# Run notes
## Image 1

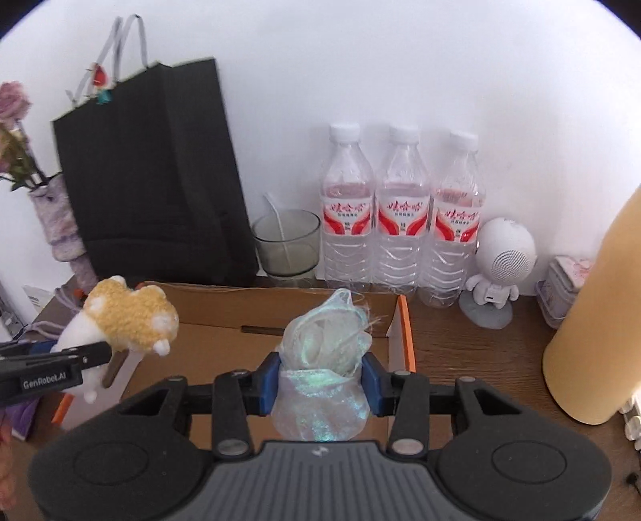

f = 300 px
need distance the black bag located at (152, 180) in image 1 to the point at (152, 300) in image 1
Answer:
5.4 in.
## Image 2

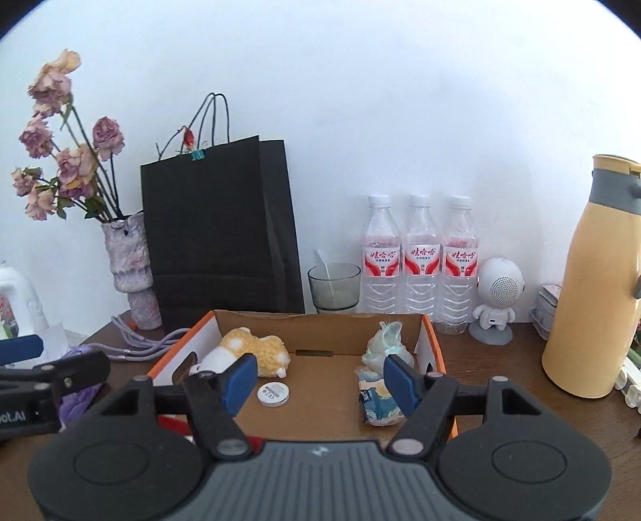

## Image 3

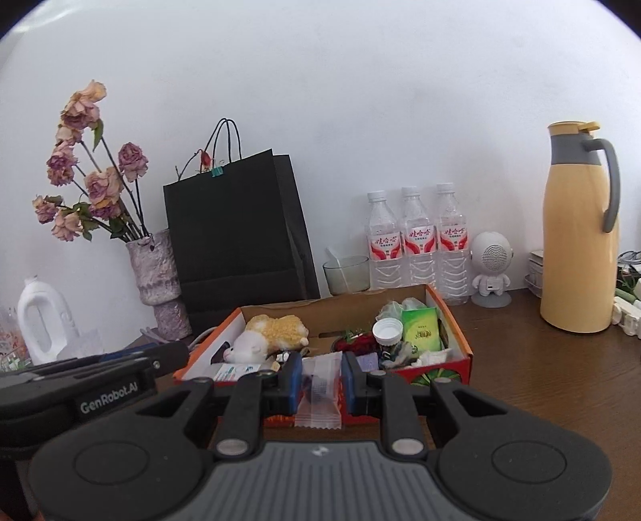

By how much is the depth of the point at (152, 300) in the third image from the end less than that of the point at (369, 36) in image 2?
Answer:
5.1 in.
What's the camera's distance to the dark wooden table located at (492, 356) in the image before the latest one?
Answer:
15.5 in.
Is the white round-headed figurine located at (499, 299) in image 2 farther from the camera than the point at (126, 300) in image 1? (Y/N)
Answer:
Y.
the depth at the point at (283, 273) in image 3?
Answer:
19.4 in.
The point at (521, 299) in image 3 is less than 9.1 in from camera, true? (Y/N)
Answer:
N.
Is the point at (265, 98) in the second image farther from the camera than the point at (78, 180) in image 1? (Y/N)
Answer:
Y.
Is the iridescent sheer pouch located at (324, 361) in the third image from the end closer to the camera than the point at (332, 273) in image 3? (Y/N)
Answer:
Y.
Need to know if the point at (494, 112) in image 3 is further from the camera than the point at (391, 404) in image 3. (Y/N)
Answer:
Y.
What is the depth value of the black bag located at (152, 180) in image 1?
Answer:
10.4 in.
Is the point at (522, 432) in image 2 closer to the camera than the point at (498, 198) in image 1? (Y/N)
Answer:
Y.
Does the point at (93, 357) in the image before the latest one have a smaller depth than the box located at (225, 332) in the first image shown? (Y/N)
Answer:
Y.
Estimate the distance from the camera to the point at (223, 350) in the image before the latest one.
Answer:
15.1 in.
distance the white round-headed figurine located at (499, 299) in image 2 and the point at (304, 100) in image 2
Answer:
17.5 in.
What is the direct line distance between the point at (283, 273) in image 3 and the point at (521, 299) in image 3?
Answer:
17.6 in.
